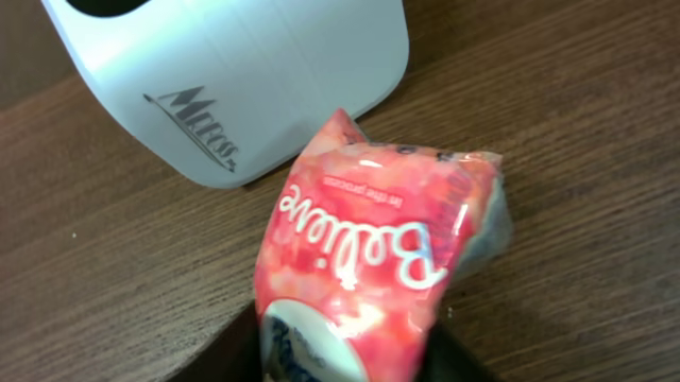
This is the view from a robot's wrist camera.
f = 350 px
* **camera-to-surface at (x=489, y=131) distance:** 12.0 cm
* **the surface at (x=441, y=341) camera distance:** 6.8 cm
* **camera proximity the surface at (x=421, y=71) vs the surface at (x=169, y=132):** The surface at (x=169, y=132)
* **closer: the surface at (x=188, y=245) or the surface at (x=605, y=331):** The surface at (x=605, y=331)
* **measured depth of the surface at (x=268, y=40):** 9.4 cm
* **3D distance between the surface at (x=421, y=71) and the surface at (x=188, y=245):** 11.5 cm
